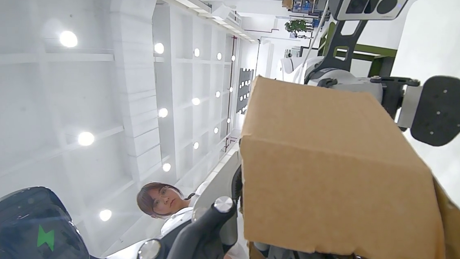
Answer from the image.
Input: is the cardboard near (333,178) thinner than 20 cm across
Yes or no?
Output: yes
